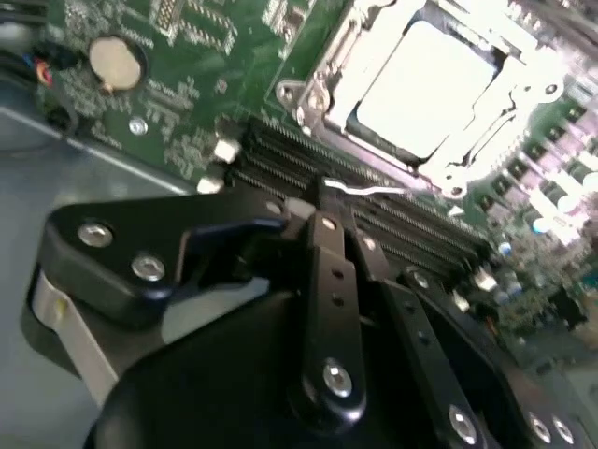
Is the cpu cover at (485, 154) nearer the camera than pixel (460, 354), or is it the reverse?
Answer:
pixel (460, 354)
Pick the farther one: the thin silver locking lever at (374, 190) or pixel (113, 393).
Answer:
thin silver locking lever at (374, 190)
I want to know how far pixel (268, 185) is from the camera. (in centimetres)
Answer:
18.1
